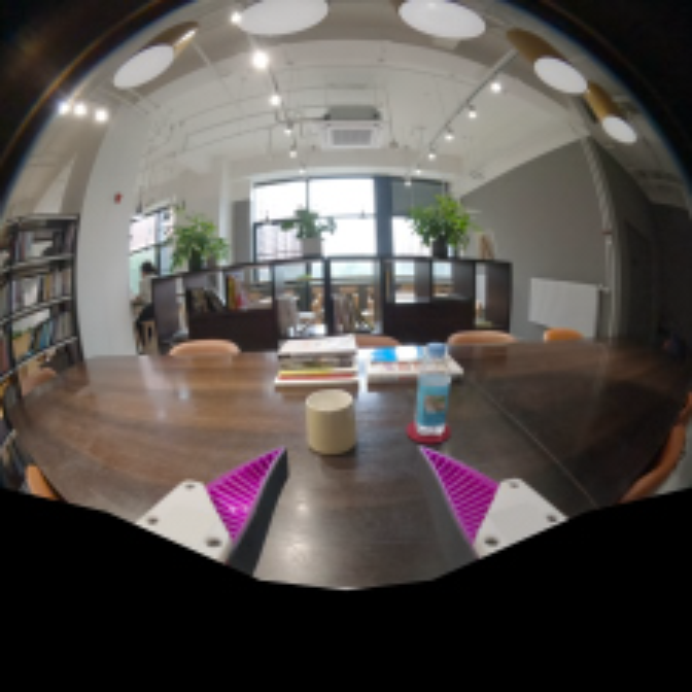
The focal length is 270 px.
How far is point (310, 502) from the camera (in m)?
0.331
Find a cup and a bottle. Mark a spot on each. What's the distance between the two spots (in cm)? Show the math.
Cup: at (329, 415), depth ~ 42.5 cm
Bottle: at (434, 378), depth ~ 44.7 cm
Difference across the image ~ 18.7 cm
Depth difference = 44.7 - 42.5 = 2.2 cm
Distance = sqrt(difference across the image**2 + depth difference**2) = sqrt(18.7**2 + 2.2**2) = 18.8 cm
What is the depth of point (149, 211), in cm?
526.0
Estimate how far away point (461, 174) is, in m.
5.194
